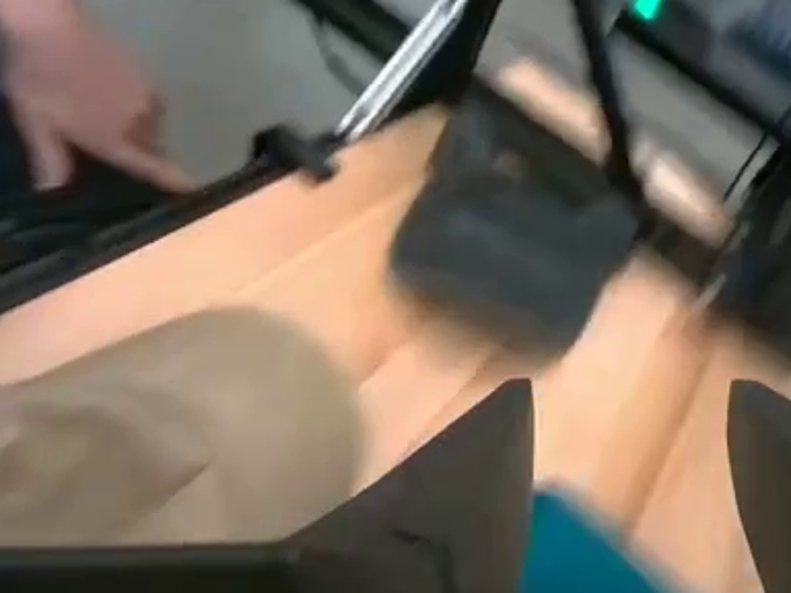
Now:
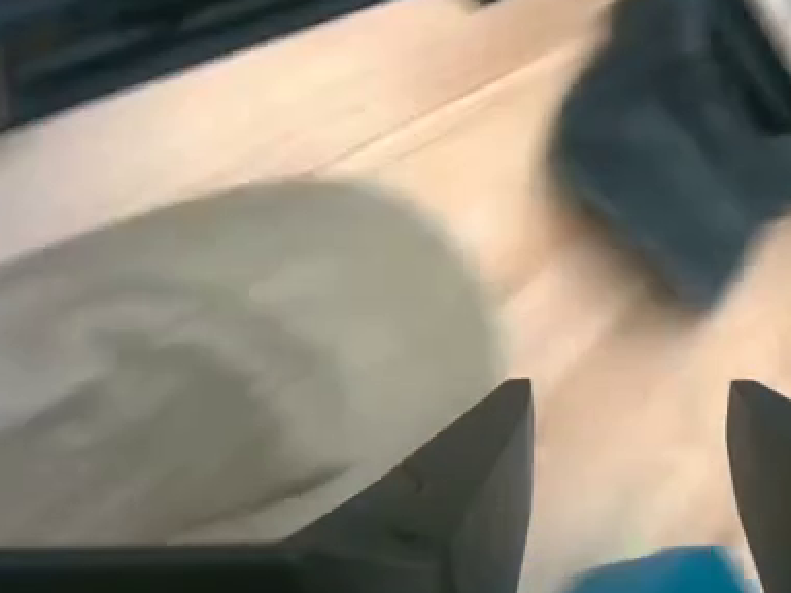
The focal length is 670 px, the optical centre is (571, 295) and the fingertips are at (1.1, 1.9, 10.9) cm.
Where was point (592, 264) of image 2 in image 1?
[443, 339]
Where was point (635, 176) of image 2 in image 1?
[461, 261]
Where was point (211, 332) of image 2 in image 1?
[106, 402]
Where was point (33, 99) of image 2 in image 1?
out of view
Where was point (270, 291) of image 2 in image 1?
[155, 376]
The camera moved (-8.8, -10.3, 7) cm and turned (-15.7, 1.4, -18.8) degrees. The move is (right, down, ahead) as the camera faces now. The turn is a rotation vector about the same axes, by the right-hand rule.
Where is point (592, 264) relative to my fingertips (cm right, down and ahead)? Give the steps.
In image 1: (443, 339)
Lens distortion: small
Without the rotation = (443, 339) rotated by (15.7, -1.4, 18.8) degrees = (445, 108)
Parallax in y = 108 − 264 = -156 px
Pixels from centre = 108 − 295 = -187 px
Depth = (focal length × move down − pixels from centre × move ahead) ÷ parallax = (670 × (-10.3) − (-187) × 7) ÷ (-156) = (-6901 − (-1309)) ÷ (-156) = -5592 ÷ (-156) = 35.8 cm
Right of the camera = (x − centre x) × depth ÷ focal length = (592 − 571) × 35.8 ÷ 670 = 1.1 cm
Down from the camera = (y − centre y) × depth ÷ focal length = (264 − 295) × 35.8 ÷ 670 = -1.7 cm
Offset = (right, down, depth) − fingertips = (1.1, -1.7, 35.8) − (1.1, 1.9, 10.9) = (0.0, -3.6, 24.9) cm
Would the fingertips close on that exact spot? no
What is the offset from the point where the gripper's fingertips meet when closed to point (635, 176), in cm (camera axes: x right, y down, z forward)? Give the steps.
In image 1: (461, 261)
Lens distortion: small
Without the rotation = (461, 261) rotated by (15.7, -1.4, 18.8) degrees = (486, 33)
Parallax in x = 486 − 635 = -149 px
Pixels from centre = 486 − 571 = -85 px
Depth = (focal length × move right − pixels from centre × move ahead) ÷ parallax = (670 × (-8.8) − (-85) × 7) ÷ (-149) = (-5896 − (-595)) ÷ (-149) = -5301 ÷ (-149) = 35.6 cm
Right of the camera = (x − centre x) × depth ÷ focal length = (635 − 571) × 35.6 ÷ 670 = 3.4 cm
Down from the camera = (y − centre y) × depth ÷ focal length = (176 − 295) × 35.6 ÷ 670 = -6.3 cm
Offset = (right, down, depth) − fingertips = (3.4, -6.3, 35.6) − (1.1, 1.9, 10.9) = (2.3, -8.2, 24.7) cm
Would the fingertips close on that exact spot? no
